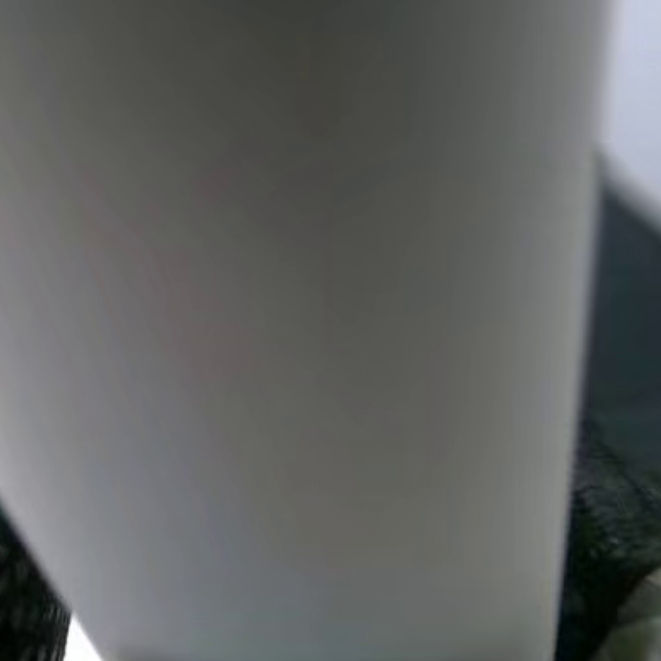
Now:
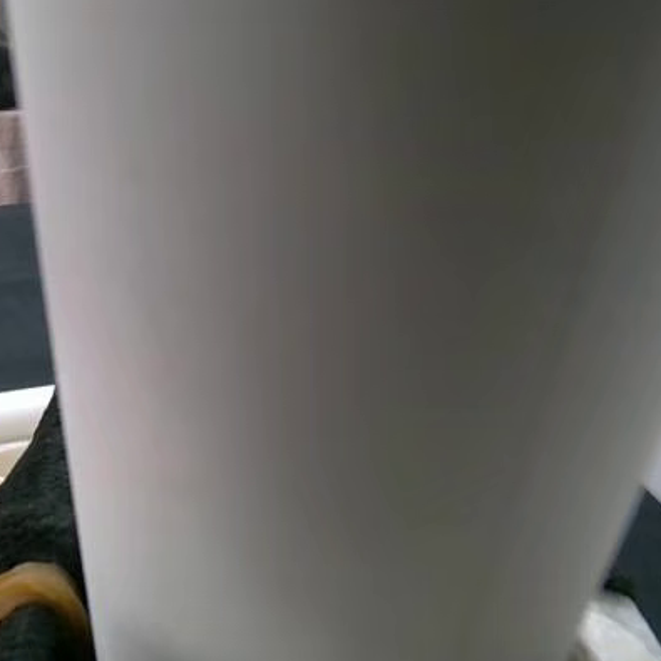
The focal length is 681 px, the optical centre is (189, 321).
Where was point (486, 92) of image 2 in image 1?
out of view
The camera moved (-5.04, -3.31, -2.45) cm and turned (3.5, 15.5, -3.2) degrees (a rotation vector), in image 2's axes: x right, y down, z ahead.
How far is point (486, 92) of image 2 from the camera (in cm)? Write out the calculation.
In image 1: out of view, so can't triangulate
Estimated depth ≈ 4.1 cm
